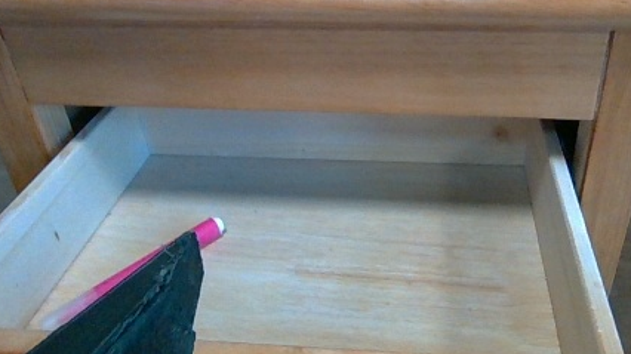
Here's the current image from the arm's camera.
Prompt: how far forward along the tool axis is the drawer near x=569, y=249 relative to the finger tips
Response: 17.9 centimeters or so.

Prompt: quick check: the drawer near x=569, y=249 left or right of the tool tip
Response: That's right.

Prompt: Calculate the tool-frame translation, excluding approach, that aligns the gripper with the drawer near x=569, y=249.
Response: Go 9.8 centimeters to the right and 16.7 centimeters down.

